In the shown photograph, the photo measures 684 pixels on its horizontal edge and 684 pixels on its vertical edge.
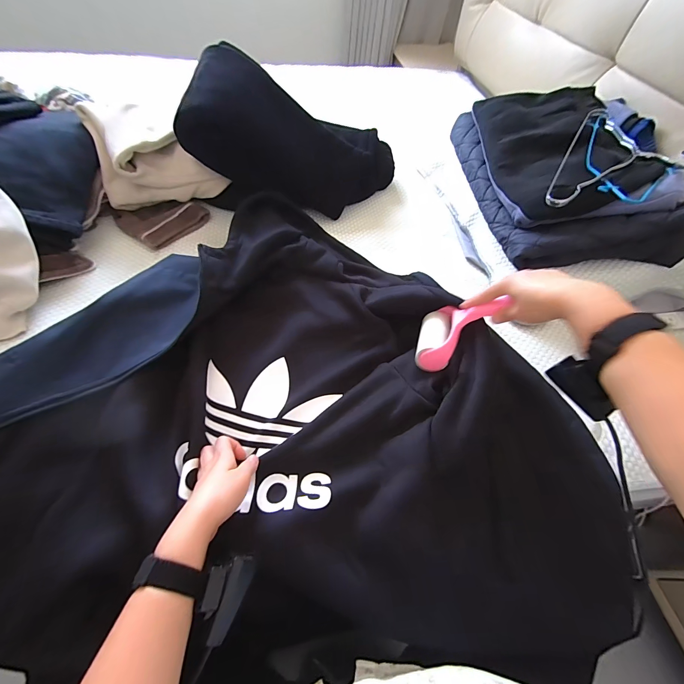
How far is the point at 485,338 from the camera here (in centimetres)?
48.2

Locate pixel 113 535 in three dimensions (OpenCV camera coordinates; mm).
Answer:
(-286, 243, 407)

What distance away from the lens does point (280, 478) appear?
0.450 m

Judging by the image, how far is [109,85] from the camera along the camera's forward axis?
1.057 meters

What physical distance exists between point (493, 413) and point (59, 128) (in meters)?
0.989

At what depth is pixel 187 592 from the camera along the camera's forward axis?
0.993 ft

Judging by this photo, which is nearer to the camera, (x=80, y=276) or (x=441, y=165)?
(x=80, y=276)

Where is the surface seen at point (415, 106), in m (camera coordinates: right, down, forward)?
(0.283, -0.901, 1.242)

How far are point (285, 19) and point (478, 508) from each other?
2.189 metres

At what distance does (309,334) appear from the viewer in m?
0.563

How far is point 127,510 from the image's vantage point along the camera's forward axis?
0.398 metres

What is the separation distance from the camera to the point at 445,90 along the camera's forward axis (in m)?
1.310

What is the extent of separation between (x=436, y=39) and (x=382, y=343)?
7.471ft

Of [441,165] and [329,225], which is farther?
[441,165]

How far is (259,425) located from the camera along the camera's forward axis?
487mm

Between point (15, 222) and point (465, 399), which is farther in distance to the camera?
point (15, 222)

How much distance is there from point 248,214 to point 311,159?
239 mm

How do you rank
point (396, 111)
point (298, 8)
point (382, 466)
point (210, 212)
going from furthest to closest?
point (298, 8) → point (396, 111) → point (210, 212) → point (382, 466)

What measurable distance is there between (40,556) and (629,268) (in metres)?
1.031

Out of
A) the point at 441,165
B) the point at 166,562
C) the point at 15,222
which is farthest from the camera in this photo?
the point at 441,165

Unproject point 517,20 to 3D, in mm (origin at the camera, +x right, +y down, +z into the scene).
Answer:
(596, -1090, 1100)

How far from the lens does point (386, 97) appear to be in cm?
131.2

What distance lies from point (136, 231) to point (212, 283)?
1.126ft
